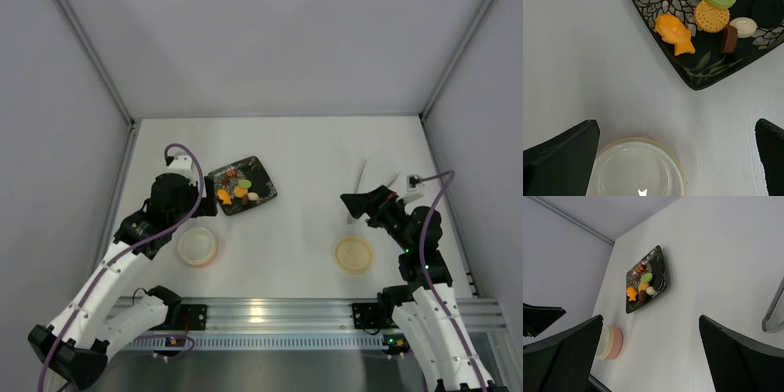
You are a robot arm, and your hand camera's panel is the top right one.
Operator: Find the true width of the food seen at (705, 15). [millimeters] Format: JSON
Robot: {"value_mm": 48}
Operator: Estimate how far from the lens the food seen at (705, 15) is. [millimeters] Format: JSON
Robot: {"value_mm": 357}
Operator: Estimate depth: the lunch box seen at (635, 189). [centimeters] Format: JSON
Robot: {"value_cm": 33.1}
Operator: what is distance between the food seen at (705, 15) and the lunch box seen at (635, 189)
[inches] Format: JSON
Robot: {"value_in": 9.4}
